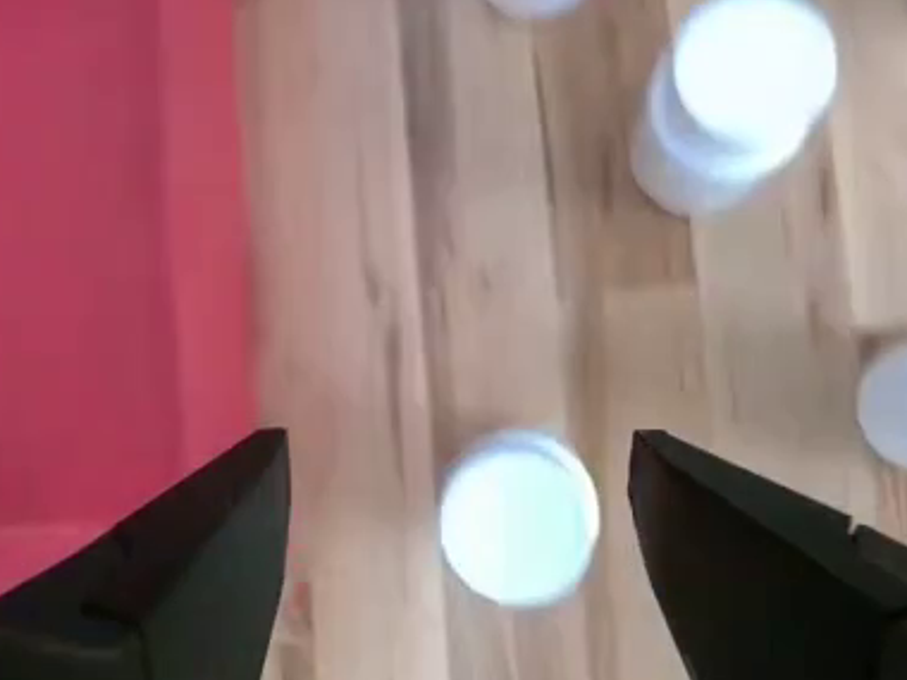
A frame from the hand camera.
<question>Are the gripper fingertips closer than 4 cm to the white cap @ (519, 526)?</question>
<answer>no</answer>
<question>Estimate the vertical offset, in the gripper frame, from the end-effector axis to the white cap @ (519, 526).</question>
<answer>down by 5.0 cm</answer>
